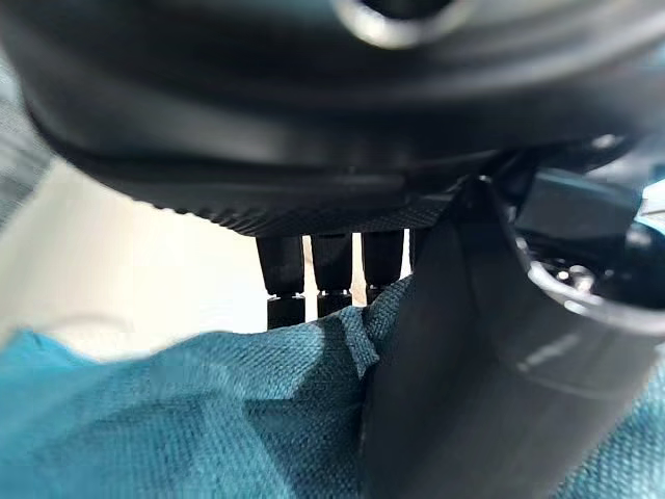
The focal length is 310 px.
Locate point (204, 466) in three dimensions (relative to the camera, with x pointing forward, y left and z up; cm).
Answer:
(6.6, 3.0, -4.3)

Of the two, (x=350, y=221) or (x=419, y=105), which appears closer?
(x=419, y=105)

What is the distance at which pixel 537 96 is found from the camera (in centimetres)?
4.8

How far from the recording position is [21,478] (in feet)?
0.23

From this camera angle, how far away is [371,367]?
0.08m

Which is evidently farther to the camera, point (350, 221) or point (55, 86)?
point (350, 221)

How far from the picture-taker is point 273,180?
0.211 ft

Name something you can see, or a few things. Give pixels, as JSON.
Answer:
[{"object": "fabric", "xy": [209, 415]}]

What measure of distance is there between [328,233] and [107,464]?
0.08m

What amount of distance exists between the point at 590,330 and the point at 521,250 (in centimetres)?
1.4

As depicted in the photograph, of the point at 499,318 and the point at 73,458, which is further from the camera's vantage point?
the point at 73,458

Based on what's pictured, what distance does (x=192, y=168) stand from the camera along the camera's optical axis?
0.198 feet

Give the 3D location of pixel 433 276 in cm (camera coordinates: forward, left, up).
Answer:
(6.1, -1.7, -0.3)

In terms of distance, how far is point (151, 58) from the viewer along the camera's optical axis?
4.3cm

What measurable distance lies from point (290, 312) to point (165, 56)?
10.5 centimetres

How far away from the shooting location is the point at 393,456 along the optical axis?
0.213ft

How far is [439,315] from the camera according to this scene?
57 mm
